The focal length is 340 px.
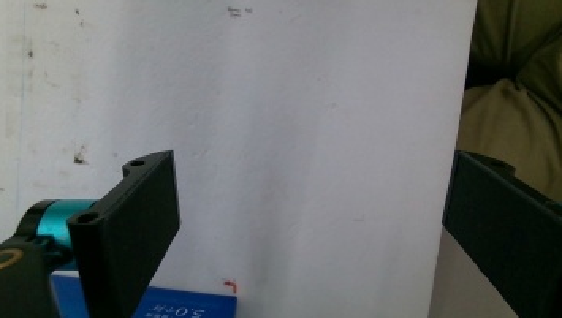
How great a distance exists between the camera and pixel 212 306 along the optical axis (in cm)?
22.7

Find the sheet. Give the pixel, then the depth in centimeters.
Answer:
(262, 114), 22.9 centimeters

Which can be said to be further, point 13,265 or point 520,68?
point 520,68

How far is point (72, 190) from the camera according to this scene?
0.750 ft

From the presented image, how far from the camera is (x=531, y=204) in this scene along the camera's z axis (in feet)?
0.240

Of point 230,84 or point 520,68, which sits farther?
point 520,68

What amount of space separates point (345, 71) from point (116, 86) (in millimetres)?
152

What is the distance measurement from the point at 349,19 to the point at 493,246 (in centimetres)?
18.2

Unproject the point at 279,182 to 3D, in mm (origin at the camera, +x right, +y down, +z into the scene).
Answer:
(-1, 16, 233)

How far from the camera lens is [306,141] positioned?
0.231m

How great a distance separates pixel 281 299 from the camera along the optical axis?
0.782 feet

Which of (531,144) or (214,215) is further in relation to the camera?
(531,144)

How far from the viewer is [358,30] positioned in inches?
8.94

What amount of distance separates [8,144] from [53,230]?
20.1 centimetres

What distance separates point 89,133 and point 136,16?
83 mm

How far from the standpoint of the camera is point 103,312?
7.2cm

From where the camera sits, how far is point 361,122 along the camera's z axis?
23.1 centimetres

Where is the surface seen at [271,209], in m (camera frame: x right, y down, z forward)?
(-0.006, 0.035, 0.234)
